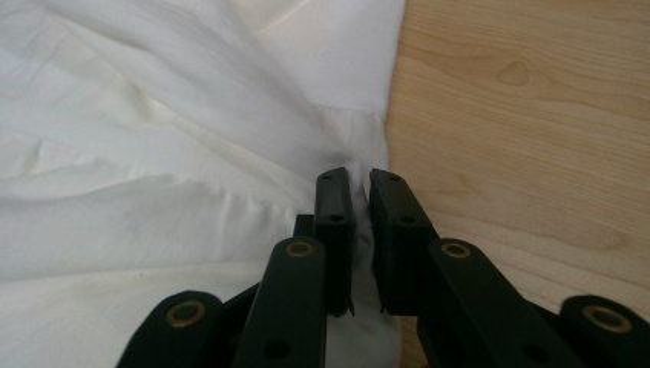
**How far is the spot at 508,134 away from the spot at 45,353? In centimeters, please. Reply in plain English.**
Looks like 16.6 cm.

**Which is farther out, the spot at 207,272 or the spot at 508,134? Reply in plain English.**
The spot at 508,134, I'd say.

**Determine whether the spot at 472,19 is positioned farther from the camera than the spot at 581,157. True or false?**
True.

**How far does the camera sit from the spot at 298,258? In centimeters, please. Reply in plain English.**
Estimated at 6.8 cm.

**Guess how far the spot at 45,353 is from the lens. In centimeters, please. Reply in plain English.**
Around 9.3 cm.

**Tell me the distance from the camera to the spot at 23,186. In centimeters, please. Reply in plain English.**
Somewhere near 12.4 cm.

